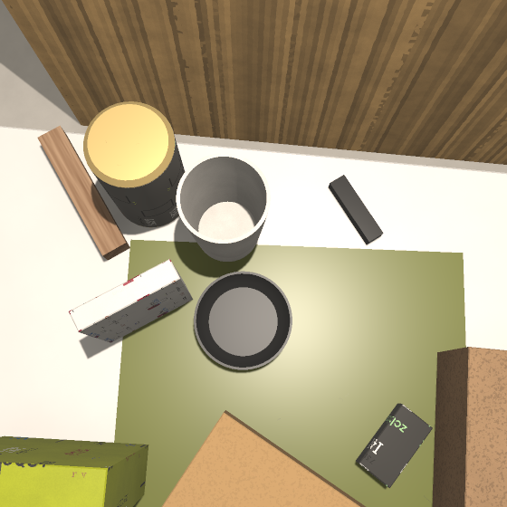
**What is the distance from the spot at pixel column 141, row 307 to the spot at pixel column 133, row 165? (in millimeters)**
105

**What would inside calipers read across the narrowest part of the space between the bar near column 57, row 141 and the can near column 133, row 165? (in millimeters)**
8

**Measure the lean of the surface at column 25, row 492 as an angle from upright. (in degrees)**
90

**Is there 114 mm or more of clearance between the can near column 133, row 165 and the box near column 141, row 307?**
nope

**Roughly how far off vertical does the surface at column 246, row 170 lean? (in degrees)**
3

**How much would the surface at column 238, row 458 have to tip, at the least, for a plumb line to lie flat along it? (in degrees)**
90

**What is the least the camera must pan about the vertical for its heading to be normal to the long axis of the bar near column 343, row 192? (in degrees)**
58

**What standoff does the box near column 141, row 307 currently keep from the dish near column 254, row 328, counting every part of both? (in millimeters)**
6

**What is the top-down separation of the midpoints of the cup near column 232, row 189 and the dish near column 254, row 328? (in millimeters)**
82

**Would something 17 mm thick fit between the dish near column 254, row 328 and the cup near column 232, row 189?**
nope

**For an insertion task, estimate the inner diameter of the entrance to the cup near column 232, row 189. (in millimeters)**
64

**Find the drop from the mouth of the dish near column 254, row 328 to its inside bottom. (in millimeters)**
13

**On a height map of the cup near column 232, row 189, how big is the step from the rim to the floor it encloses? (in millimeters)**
96

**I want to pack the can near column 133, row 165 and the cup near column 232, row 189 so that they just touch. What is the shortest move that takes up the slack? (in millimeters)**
8

